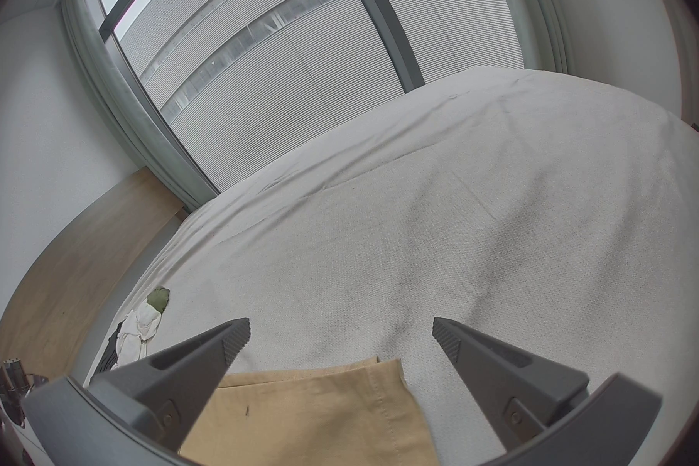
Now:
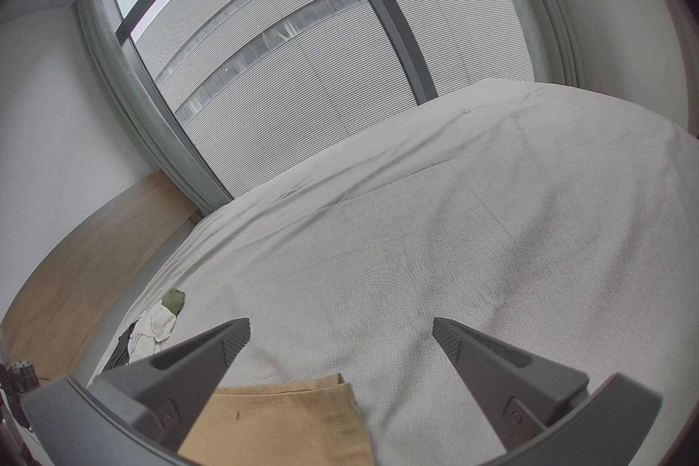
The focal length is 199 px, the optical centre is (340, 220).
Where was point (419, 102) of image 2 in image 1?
[406, 90]
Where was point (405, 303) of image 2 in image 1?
[380, 293]
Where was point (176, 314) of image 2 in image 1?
[161, 311]
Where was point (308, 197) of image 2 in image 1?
[290, 187]
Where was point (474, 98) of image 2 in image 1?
[461, 84]
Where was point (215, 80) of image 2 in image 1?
[198, 73]
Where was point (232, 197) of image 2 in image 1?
[219, 191]
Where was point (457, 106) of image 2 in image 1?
[444, 92]
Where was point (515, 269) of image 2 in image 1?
[500, 256]
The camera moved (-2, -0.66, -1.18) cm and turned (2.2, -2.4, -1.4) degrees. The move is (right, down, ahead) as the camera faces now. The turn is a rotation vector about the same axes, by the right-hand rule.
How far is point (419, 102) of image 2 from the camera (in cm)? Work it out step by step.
In image 1: (406, 90)
Lens distortion: too large to triangulate
Depth: about 93.6 cm
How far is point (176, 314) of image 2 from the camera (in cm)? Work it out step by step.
In image 1: (161, 311)
Lens distortion: too large to triangulate
Depth: about 37.7 cm
